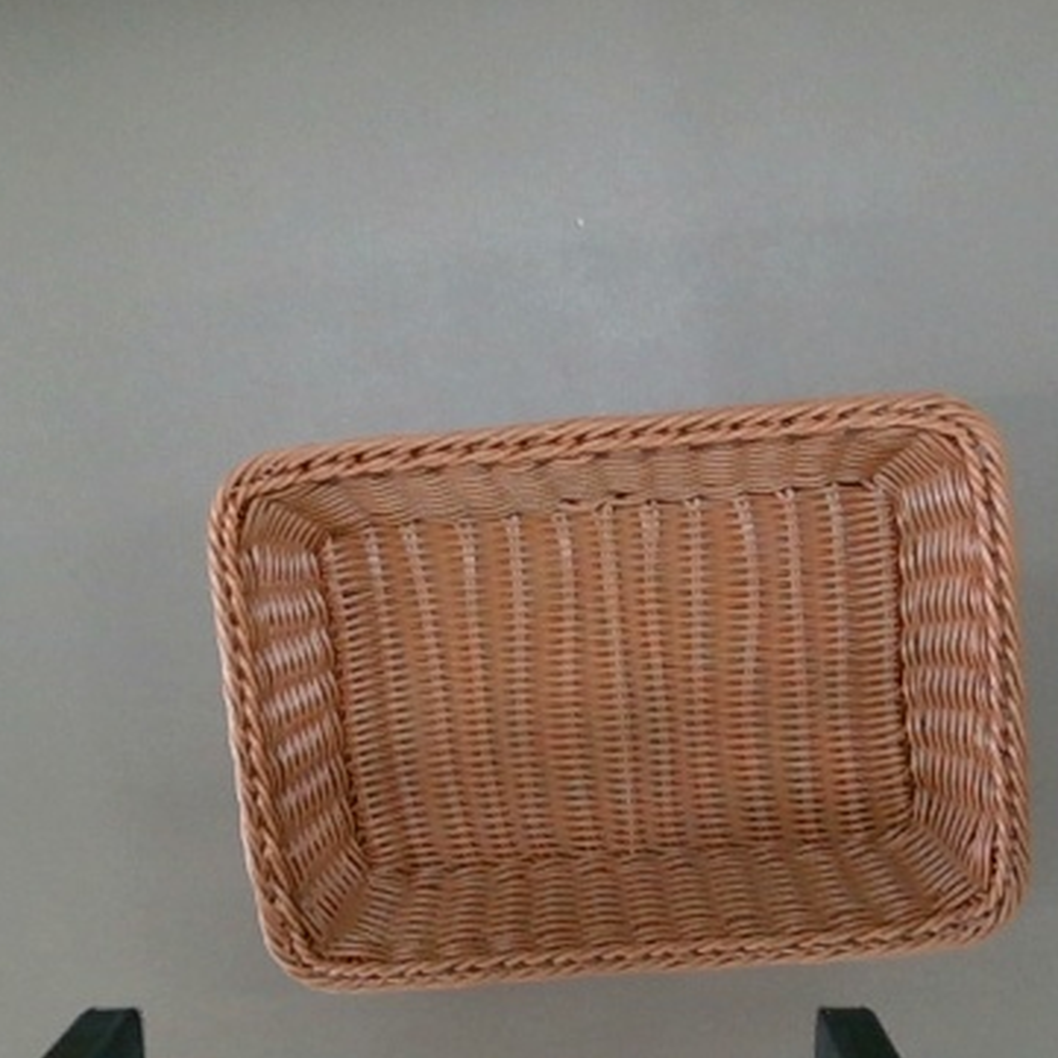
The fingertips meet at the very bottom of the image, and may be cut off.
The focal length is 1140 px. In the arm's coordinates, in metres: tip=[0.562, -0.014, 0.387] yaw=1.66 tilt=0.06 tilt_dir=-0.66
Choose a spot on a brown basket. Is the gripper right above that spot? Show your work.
Brown basket: pixel (652, 693)
Where the gripper would land: (567, 628)
Gap right in the picture ≈ 0.040 m
Gap up in the picture ≈ -0.032 m
Picture right, in the arm's axes = (cos(yaw), sin(yaw)) = (cos(1.66), sin(1.66)) = (-0.089, 0.996)
Picture up, in the arm's axes = (-sin(yaw), cos(yaw)) = (-0.996, -0.089)
Move = gap right * picture right + gap up * picture up = 0.040 * (-0.089, 0.996) + (-0.032) * (-0.996, -0.089) = (0.028, 0.043) m
Goal = tip + move = (0.562, -0.014) + (0.028, 0.043) = (0.590, 0.029) m
Distance to move = sqrt(0.028^2 + 0.043^2) = 0.051 m
Lined up (within 0.02 m)? 0.051 >= 0.02, so no
